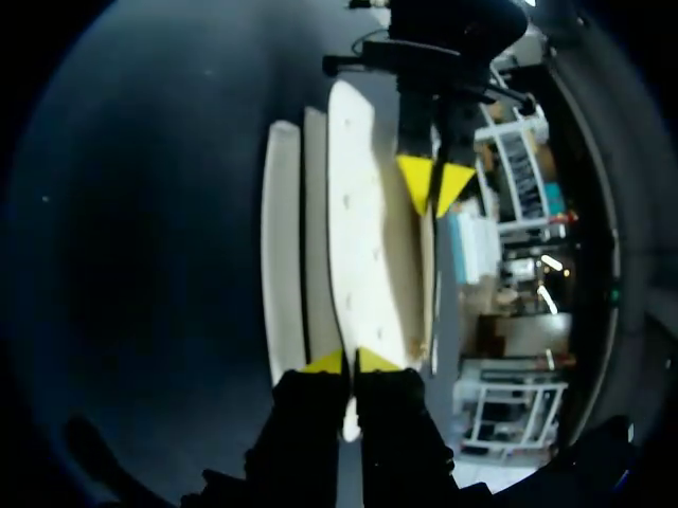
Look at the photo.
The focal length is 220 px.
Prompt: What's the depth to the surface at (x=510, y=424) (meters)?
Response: 2.25m.

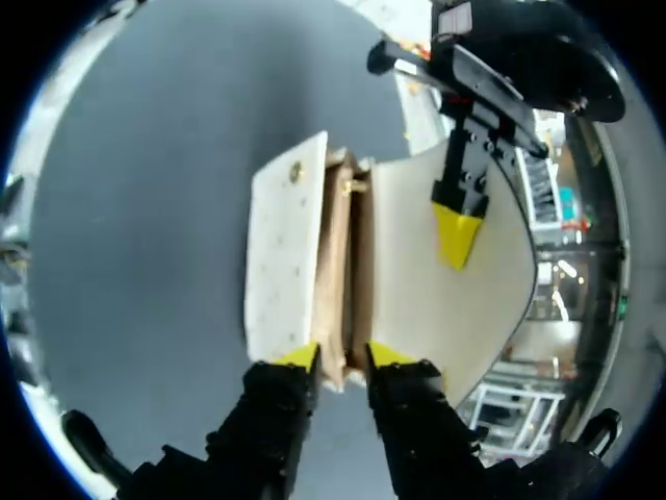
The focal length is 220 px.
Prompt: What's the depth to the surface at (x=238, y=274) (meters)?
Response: 0.22m.

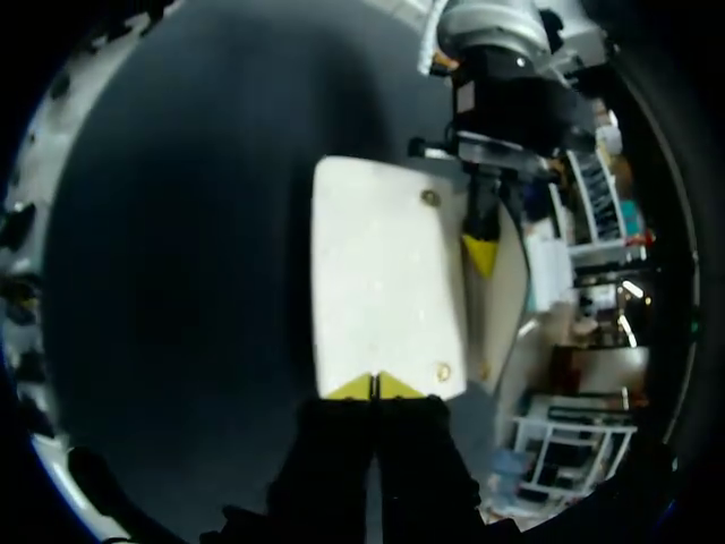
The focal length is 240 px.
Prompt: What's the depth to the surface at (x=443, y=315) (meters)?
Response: 0.19m.

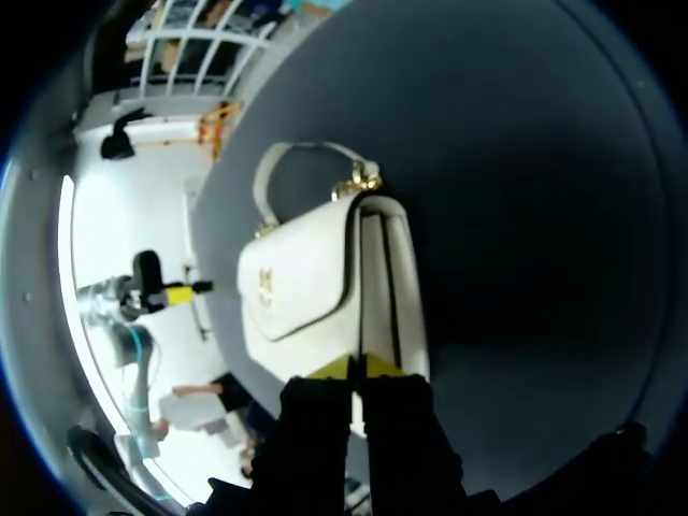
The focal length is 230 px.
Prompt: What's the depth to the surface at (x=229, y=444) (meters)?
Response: 2.02m.

